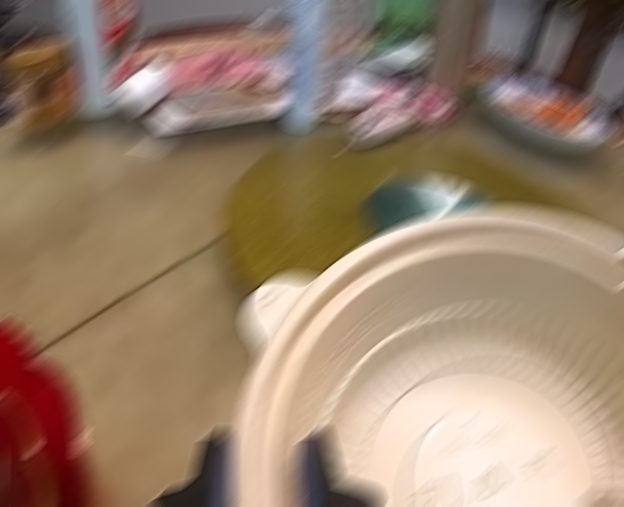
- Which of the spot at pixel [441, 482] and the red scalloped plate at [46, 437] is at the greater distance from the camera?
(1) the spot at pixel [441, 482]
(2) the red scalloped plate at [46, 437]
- 2
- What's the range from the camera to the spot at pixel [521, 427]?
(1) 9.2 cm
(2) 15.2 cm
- 2
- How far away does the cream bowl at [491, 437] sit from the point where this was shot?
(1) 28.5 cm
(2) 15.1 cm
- 2
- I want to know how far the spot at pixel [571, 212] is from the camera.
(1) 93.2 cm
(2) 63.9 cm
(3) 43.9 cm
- 3
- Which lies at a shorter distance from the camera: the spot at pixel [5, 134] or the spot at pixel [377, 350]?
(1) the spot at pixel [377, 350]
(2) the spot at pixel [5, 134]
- 1
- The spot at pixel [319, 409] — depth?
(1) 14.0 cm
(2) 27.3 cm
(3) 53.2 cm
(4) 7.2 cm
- 1
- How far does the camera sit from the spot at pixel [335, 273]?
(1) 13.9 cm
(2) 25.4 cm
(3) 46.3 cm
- 1
